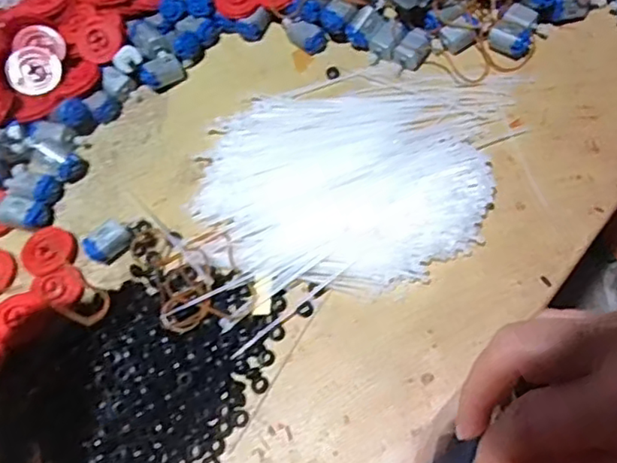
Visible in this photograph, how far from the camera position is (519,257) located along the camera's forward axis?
0.350m

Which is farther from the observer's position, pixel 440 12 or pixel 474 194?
pixel 440 12

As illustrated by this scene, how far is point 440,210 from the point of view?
350 mm

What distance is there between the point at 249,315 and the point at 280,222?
0.059 meters

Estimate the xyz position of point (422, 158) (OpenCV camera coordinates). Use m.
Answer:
(0.072, -0.046, 0.370)

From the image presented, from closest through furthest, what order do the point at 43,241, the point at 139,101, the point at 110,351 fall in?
the point at 110,351 → the point at 43,241 → the point at 139,101

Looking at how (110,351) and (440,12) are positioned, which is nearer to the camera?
(110,351)

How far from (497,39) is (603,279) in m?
0.792

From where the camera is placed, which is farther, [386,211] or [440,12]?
[440,12]

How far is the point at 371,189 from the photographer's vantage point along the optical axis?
1.204 ft

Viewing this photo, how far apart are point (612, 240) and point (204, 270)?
2.885 feet

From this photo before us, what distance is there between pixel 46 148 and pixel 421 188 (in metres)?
0.246

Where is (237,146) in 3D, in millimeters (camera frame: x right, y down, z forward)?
(-46, -56, 400)

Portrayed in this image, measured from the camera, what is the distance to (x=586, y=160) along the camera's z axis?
1.205ft

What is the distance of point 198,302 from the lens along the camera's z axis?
35.7cm

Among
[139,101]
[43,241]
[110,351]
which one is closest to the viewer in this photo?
[110,351]

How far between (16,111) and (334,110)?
217mm

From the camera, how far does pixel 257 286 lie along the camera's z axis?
0.364 m

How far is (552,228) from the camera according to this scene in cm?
35.4

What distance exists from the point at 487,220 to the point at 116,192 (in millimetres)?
245

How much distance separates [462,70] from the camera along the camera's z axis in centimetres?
41.1

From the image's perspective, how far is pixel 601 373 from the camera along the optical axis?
0.209 metres

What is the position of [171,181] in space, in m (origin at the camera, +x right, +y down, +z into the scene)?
(-0.091, -0.034, 0.412)
